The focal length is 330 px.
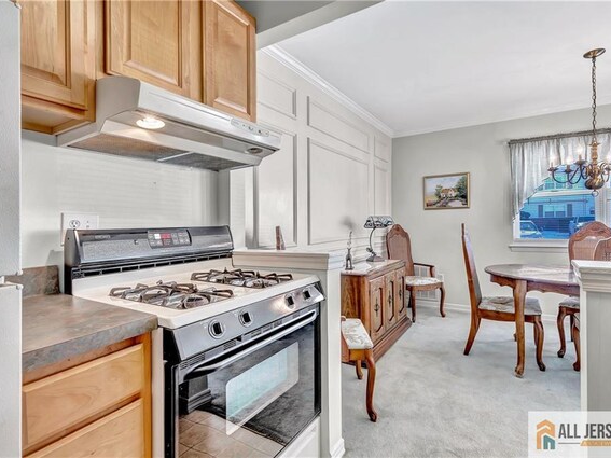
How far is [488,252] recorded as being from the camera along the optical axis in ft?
13.5

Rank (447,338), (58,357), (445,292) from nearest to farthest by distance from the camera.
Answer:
(58,357) < (447,338) < (445,292)

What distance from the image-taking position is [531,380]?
2382mm

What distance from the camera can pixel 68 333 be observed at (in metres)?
0.81

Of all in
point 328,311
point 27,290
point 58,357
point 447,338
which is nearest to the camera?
point 58,357

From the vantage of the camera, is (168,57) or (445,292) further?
(445,292)

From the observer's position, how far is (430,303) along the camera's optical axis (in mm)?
4519

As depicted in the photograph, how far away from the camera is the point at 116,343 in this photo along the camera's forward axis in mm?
883

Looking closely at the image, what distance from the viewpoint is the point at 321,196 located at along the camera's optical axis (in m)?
3.10

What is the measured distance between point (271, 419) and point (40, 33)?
5.02 ft

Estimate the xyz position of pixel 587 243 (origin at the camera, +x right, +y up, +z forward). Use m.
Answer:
(2.61, -0.13, 2.88)

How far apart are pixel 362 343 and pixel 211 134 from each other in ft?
4.83

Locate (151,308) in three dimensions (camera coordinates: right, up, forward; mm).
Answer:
(-473, -246, 1029)

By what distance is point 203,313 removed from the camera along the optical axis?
1.00 meters

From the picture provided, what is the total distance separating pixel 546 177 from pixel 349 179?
7.78 ft

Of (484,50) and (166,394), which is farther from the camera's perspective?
(484,50)

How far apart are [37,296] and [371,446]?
1.69 meters

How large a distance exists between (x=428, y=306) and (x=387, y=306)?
1744 millimetres

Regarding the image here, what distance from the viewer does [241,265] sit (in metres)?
1.86

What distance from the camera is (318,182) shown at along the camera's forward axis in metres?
3.05

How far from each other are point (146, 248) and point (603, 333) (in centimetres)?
181

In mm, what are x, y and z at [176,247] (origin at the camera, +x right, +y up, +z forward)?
(-634, -90, 1639)

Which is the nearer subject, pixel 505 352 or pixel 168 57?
pixel 168 57
